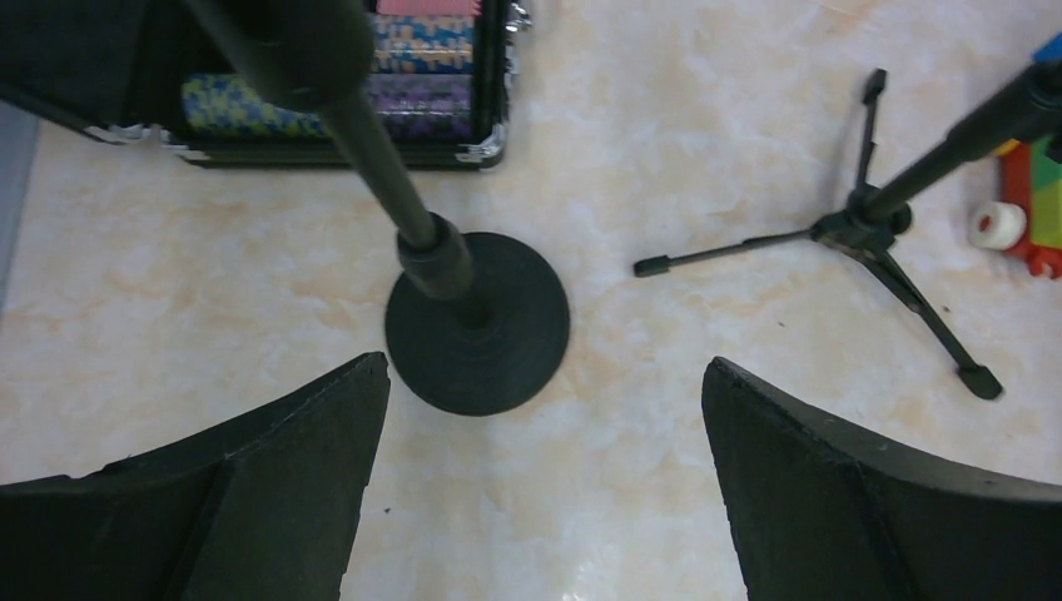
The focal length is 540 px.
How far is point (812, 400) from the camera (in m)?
0.312
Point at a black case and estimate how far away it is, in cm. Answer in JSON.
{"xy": [100, 56], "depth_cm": 31.2}
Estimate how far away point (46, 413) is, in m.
0.319
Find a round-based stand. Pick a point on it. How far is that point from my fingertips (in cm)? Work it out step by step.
Where the fingertips would meet: at (539, 371), depth ≈ 14.9 cm
Round-based stand: at (477, 372), depth ≈ 30.4 cm
Ahead = object depth - fingertip depth = 30.4 - 14.9 = 15.5 cm
Right of the fingertips ≈ -3.5 cm
Down from the fingertips ≈ 2.1 cm
Straight-line distance = √(ahead² + right² + down²) = √(15.5² + (-3.5)² + 2.1²) = 16.0 cm
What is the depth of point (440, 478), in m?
0.306
